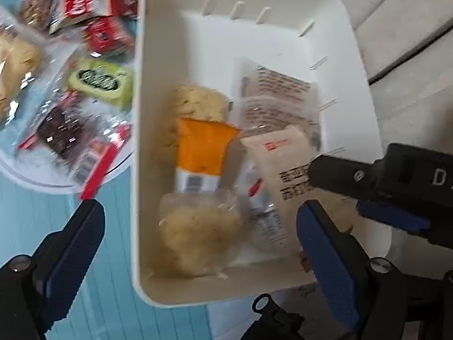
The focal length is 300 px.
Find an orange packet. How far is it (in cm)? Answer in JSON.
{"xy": [202, 154], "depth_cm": 24.6}
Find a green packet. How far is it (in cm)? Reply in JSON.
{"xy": [101, 82], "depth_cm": 28.5}
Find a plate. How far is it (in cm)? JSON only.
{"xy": [16, 171], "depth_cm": 25.1}
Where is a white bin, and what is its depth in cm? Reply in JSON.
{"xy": [358, 70], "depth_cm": 29.8}
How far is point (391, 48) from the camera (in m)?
0.260
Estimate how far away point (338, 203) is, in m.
0.229
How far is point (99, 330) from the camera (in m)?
0.225
